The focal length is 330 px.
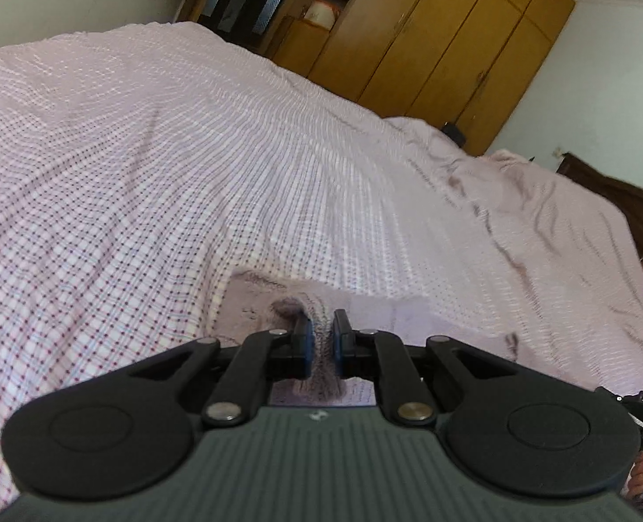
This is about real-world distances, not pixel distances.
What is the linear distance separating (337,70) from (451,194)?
190.8cm

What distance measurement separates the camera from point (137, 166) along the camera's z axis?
0.249m

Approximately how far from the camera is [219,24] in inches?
169.67

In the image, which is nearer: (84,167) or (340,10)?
(84,167)

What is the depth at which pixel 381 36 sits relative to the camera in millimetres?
2019

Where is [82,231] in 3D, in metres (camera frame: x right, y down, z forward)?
(-0.157, -0.016, 0.172)

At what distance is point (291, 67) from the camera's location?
2267 mm

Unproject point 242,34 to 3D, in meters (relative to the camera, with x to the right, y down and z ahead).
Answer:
(-1.315, -3.710, 4.330)

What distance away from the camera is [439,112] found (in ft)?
7.732

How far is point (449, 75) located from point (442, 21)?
0.463 meters

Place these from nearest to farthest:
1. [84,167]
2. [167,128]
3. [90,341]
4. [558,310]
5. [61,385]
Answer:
1. [61,385]
2. [90,341]
3. [84,167]
4. [167,128]
5. [558,310]

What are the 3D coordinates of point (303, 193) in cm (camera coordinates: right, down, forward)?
(-2.1, -7.8, 37.4)

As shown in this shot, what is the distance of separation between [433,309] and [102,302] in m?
0.297

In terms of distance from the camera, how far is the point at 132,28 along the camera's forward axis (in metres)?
0.603

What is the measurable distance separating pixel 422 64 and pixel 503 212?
184.1cm

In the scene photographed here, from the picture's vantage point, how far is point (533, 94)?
2.072 metres

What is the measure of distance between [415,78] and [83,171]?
8.476 feet

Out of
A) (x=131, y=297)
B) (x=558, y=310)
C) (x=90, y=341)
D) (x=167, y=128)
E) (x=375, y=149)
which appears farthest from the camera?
(x=375, y=149)

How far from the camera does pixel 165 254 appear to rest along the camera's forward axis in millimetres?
204

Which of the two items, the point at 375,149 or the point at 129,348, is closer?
the point at 129,348

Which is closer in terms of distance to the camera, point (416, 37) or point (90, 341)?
point (90, 341)

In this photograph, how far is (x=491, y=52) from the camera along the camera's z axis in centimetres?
201.4

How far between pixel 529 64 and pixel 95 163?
3142 millimetres
